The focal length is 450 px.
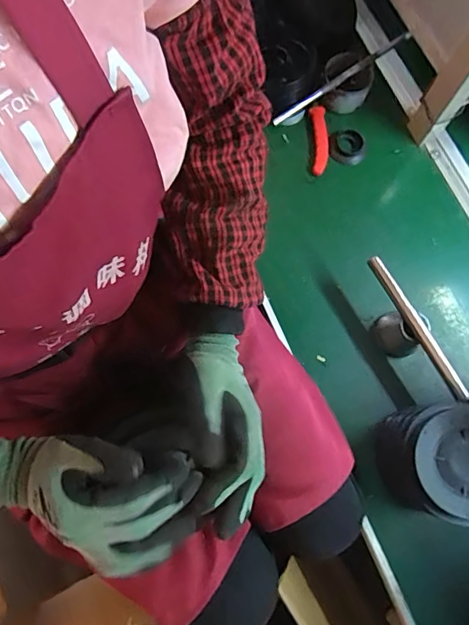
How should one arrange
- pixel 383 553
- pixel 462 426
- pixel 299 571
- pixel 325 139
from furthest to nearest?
pixel 325 139 > pixel 299 571 > pixel 383 553 > pixel 462 426

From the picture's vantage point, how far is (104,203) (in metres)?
0.27

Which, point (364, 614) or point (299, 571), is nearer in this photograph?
point (299, 571)

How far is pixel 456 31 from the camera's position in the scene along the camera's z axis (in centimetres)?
60.0

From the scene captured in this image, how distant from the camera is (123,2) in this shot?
0.21 metres

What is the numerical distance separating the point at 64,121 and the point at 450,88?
563 millimetres

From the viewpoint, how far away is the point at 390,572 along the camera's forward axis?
554 millimetres

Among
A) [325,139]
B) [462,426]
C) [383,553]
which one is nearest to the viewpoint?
[462,426]

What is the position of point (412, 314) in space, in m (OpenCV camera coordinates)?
(0.219, 0.002, 0.568)

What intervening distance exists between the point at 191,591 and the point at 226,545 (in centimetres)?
5.1

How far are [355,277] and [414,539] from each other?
33.8 centimetres

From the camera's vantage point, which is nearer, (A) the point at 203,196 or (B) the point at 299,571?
(A) the point at 203,196

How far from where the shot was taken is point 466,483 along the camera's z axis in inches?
19.49

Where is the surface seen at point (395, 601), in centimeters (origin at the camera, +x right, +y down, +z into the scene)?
(18.9, 34.0, 54.8)

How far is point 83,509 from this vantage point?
32.2cm

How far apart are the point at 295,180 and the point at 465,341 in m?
0.33

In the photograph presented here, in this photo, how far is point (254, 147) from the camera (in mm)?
407

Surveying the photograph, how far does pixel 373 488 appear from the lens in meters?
0.57

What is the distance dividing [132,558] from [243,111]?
37.6cm

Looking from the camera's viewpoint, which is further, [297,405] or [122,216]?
[297,405]

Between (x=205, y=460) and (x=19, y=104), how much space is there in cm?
25.6

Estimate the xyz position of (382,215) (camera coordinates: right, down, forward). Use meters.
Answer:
(0.224, -0.148, 0.693)

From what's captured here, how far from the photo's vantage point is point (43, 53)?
7.62 inches
